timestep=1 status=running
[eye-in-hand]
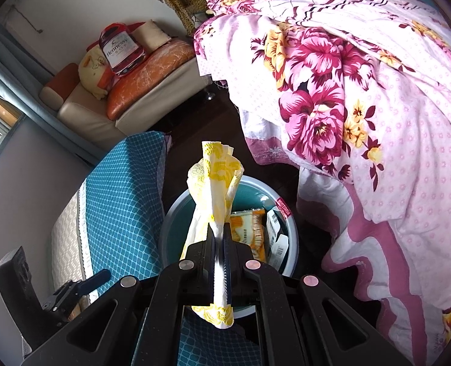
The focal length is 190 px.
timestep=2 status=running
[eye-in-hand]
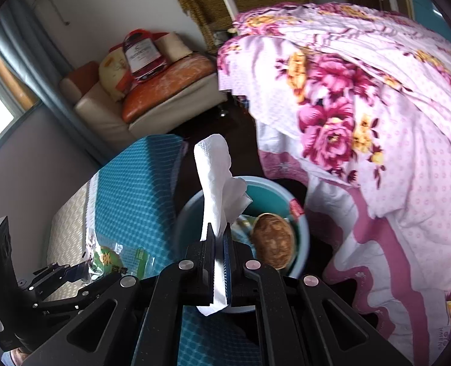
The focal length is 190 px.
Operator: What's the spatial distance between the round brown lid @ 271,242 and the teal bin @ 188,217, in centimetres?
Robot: Around 16.6 cm, point to point.
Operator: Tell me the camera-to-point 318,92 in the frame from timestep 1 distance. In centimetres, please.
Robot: The camera is 19.0 cm from point 318,92 in the frame from timestep 1.
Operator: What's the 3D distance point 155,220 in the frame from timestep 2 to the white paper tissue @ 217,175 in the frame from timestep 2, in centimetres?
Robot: Around 21.2 cm, point to point.
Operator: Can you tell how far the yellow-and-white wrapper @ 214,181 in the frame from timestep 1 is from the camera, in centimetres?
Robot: Estimated at 11.4 cm.
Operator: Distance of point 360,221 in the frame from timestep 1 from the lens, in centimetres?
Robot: I'd estimate 20.2 cm.
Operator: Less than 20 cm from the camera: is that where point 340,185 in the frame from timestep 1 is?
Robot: nope
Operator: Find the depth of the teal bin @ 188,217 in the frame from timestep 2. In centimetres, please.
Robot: It's 34.7 cm away.
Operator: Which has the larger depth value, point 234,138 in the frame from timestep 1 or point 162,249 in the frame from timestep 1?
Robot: Point 234,138 in the frame from timestep 1, it's more distant.
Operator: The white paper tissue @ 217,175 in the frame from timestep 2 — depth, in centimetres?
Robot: Looks like 11.9 cm.
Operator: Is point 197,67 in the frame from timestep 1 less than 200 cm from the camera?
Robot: yep
